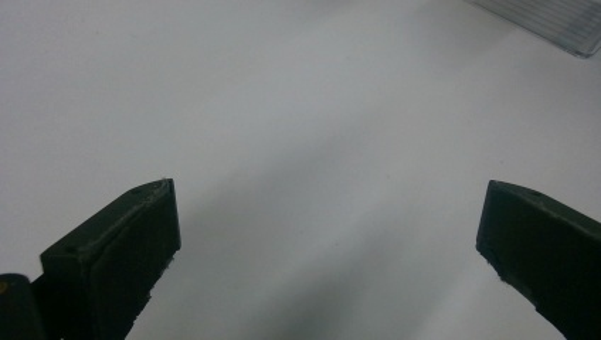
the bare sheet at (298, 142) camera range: 19.3 centimetres.
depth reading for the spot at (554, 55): 24.2 centimetres.
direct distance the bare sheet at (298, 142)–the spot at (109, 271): 14.3 centimetres.
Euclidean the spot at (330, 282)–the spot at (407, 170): 8.1 centimetres.
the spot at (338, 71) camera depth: 22.7 centimetres.
